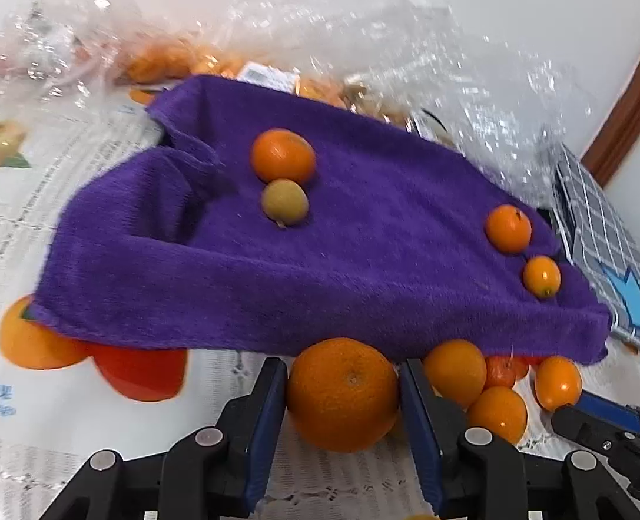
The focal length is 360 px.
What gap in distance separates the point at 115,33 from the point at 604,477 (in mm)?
391

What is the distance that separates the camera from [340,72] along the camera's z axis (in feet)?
1.21

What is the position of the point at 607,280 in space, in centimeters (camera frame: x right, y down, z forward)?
(33.9, 2.0, 32.9)

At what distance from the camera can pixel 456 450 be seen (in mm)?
70

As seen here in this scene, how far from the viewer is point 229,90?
262 millimetres

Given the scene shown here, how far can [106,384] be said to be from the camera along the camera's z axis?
11.0cm

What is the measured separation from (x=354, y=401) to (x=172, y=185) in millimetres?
127

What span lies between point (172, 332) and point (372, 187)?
0.654 ft

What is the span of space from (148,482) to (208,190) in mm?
159

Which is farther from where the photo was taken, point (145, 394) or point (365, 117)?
point (365, 117)

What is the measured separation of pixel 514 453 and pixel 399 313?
0.09 meters

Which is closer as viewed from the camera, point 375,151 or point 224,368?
point 224,368

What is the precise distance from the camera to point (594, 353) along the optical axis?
22.1 cm

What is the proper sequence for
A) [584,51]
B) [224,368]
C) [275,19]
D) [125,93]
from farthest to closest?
[584,51] → [275,19] → [125,93] → [224,368]

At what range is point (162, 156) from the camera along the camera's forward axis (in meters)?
0.16

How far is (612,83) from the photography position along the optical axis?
1.538ft

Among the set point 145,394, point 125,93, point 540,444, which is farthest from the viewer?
point 125,93

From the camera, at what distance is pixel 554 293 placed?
250mm

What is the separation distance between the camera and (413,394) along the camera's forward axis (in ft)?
0.31

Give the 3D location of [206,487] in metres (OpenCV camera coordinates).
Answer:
(-0.024, 0.046, 0.061)

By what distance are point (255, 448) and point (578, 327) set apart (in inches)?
9.33

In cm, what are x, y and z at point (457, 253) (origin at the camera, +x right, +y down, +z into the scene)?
(10.2, -0.5, 25.6)
